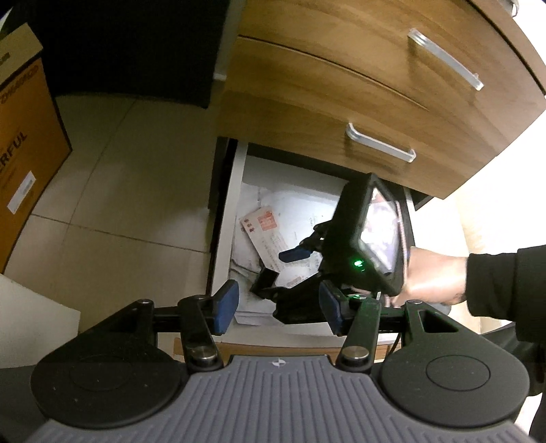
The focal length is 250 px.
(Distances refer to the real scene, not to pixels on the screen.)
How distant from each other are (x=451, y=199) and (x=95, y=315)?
3.897 feet

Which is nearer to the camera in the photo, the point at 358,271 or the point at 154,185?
the point at 358,271

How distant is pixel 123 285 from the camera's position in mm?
409

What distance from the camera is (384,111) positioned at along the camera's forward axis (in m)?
0.246

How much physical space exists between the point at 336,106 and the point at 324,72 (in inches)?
1.75

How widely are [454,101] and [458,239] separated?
75.1 cm

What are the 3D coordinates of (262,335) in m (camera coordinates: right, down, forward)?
(-0.024, 0.160, 0.339)

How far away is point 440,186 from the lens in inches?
13.80

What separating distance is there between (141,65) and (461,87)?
729mm

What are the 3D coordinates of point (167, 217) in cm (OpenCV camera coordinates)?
(-23.4, -1.0, 50.0)

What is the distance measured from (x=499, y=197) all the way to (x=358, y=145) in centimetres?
77.1

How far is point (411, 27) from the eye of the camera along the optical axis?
0.501 ft

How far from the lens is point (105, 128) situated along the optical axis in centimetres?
54.7

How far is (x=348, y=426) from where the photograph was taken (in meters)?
0.037

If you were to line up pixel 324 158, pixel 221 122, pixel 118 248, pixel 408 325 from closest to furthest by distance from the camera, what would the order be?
1. pixel 408 325
2. pixel 221 122
3. pixel 324 158
4. pixel 118 248

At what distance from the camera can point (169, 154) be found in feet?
1.876

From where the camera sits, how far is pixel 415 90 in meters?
0.214

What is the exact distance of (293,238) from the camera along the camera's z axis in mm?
421

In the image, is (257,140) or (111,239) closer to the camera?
(257,140)

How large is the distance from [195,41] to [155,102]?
0.235m

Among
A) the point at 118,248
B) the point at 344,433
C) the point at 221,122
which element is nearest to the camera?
the point at 344,433

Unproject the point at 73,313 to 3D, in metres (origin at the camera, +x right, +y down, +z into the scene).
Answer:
(-0.329, 0.145, 0.288)

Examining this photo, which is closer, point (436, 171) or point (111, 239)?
point (436, 171)
